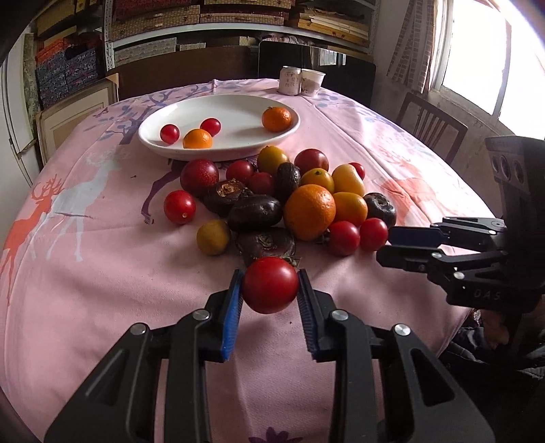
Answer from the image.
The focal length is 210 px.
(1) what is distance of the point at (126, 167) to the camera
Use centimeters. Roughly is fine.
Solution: 24 centimeters.
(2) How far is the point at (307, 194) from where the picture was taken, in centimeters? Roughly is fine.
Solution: 16 centimeters.
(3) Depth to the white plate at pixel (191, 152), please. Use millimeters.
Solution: 210 millimeters.
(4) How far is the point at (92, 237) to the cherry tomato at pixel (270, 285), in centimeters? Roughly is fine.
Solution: 19 centimeters.
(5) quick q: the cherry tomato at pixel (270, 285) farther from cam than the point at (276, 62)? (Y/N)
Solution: N.
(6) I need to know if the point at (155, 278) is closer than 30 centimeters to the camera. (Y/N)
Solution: Y.
